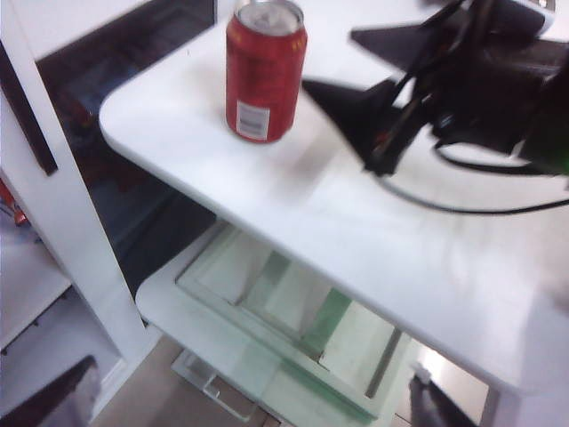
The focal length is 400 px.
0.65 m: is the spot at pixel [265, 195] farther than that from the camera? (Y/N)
N

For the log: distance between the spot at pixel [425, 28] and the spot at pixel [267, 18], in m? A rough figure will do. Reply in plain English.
As the crow flies, the spot at pixel [425, 28] to the spot at pixel [267, 18] is 0.12 m.

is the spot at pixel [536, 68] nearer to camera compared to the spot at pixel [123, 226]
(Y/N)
Y

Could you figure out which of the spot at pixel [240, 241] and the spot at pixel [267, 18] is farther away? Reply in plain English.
Comparing how far the spot at pixel [240, 241] and the spot at pixel [267, 18] are from the camera, the farther is the spot at pixel [240, 241].

